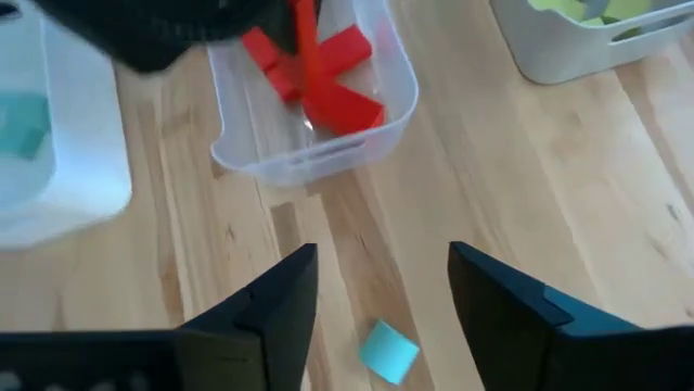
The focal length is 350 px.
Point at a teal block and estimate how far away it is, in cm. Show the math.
Pixel: (25, 115)
Opposite edges: (25, 92), (25, 159)
Size in the image = 159 - 92 = 67 px
Actual size ≈ 6.2 cm
Distance = focal length * actual size / size in the image = 350 * 6.2 / 67 = 32.4 cm
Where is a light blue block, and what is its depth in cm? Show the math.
Pixel: (388, 352)
Opposite edges: (368, 339), (409, 367)
Size in the image = sqrt((409 - 368)^2 + (367 - 339)^2) = 50 px
Actual size ≈ 3.5 cm
Distance = focal length * actual size / size in the image = 350 * 3.5 / 50 = 24.5 cm
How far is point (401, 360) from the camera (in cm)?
24.9
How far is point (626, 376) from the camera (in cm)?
4.4
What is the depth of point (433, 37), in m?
0.321
